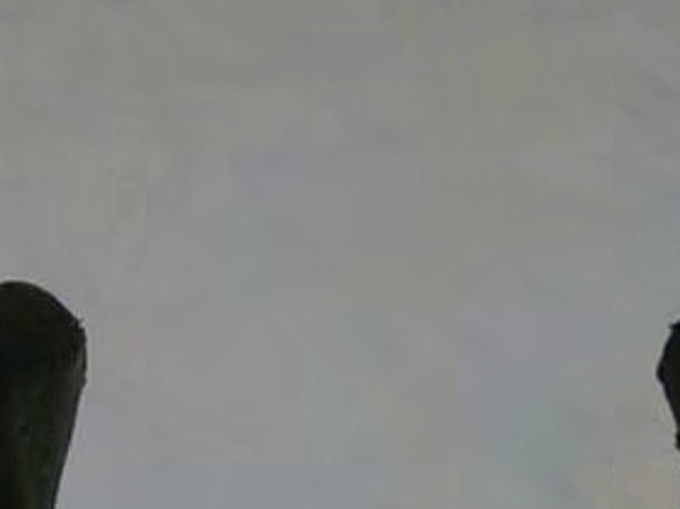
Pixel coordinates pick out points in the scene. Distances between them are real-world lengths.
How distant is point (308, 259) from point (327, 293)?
2.6 centimetres

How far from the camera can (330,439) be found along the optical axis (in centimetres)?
37.2

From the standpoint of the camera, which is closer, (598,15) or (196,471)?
(196,471)

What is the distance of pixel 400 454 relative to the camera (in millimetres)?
364

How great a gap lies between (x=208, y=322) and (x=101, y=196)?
11.8cm

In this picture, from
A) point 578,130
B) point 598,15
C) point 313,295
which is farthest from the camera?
point 598,15

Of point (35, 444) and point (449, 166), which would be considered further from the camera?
point (449, 166)

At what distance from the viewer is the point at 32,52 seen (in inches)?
25.25

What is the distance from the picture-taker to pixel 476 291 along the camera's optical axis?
43.5cm

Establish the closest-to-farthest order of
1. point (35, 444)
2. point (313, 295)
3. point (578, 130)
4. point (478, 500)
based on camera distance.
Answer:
point (35, 444) < point (478, 500) < point (313, 295) < point (578, 130)

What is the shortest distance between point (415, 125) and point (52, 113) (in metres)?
0.212

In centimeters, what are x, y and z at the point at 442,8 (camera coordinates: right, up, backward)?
(6.7, 16.3, -65.9)

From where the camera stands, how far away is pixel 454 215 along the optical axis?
47.8 centimetres

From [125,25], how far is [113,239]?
0.797ft

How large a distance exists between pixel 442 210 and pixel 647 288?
4.08 inches

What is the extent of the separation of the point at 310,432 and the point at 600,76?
0.309 m

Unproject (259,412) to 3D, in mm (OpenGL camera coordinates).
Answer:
(-32, -61, -384)

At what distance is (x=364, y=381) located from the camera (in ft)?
1.293

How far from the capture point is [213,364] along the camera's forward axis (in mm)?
406

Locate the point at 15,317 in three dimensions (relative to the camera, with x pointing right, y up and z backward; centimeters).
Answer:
(-3.1, -0.6, -9.3)

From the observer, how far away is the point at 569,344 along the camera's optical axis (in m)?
0.405

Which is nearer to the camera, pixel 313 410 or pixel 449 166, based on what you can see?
pixel 313 410

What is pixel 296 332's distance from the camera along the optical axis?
0.419m
